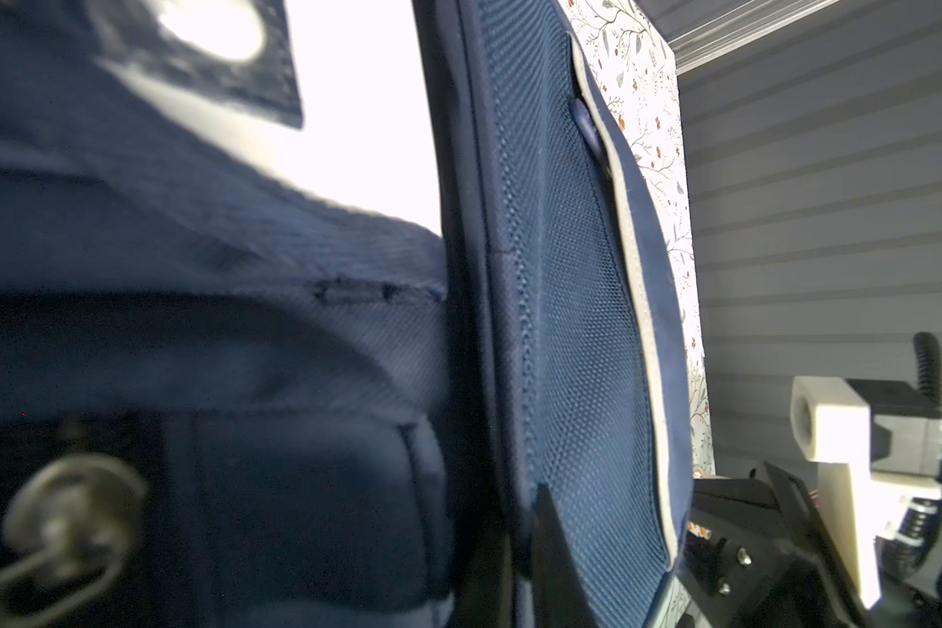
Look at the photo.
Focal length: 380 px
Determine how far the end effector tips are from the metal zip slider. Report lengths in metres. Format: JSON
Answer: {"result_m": 0.076}
